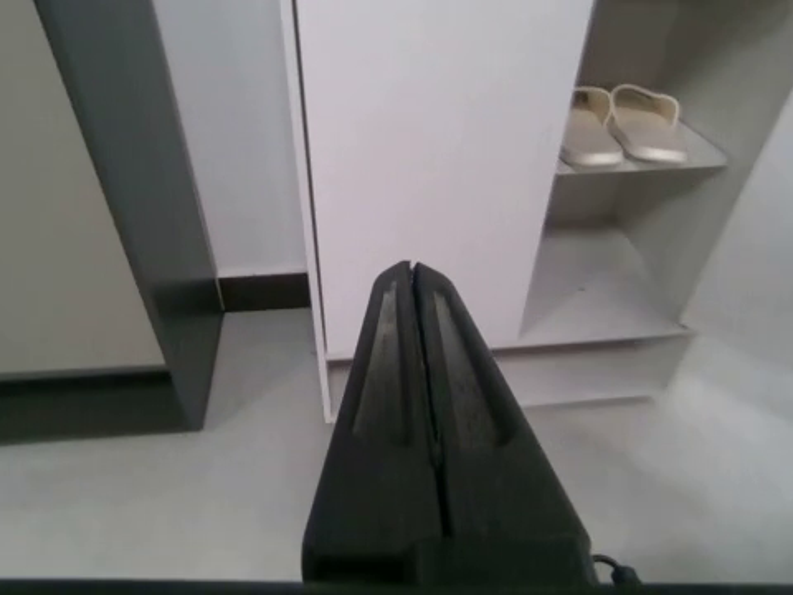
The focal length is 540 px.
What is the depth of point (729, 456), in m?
0.691
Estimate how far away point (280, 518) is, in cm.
62.5
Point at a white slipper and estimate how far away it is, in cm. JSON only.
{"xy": [643, 123], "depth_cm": 61.0}
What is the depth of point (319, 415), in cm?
73.2
